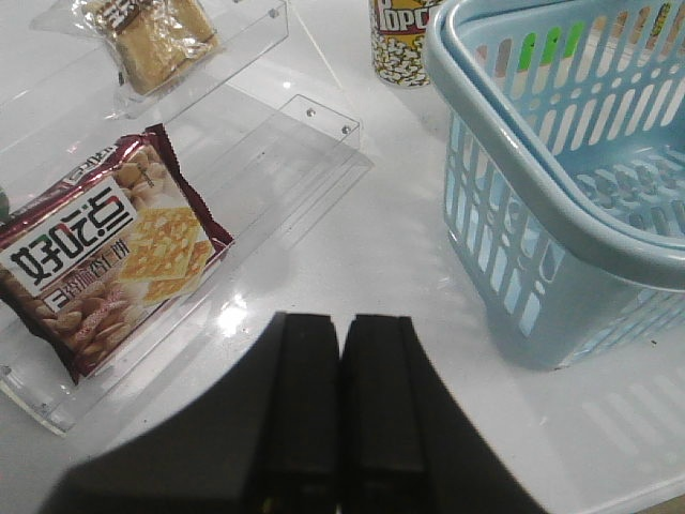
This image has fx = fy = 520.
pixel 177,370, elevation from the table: 0.00 meters
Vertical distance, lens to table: 0.37 meters
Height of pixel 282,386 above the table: 0.28 meters
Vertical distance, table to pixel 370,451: 0.29 meters
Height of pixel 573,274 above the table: 0.13 meters
